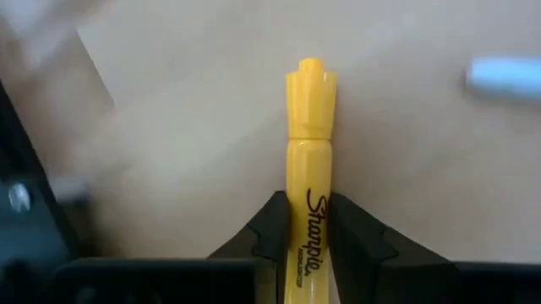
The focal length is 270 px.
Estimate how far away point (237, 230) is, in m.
0.113
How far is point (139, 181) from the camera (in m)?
0.127
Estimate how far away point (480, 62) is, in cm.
8.8
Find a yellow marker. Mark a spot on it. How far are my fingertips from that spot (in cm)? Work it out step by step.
Where the fingertips would meet: pixel (298, 202), depth ≈ 11.0 cm
Yellow marker: pixel (310, 81), depth ≈ 9.3 cm
Ahead = object depth − fingertip depth = 9.3 − 11.0 = -1.7 cm
Right of the fingertips ≈ 0.3 cm
Down from the fingertips ≈ -4.4 cm
Distance = √(ahead² + right² + down²) = √((-1.7)² + 0.3² + (-4.4)²) = 4.7 cm
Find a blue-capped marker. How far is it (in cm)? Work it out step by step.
Location: (502, 76)
Edges: (503, 96), (505, 58)
Apparent size = √((505 − 503)² + (96 − 58)²) = 38 px
Actual size ≈ 1.2 cm
Depth = focal length × actual size / apparent size = 270 × 1.2 / 38 = 8.5 cm
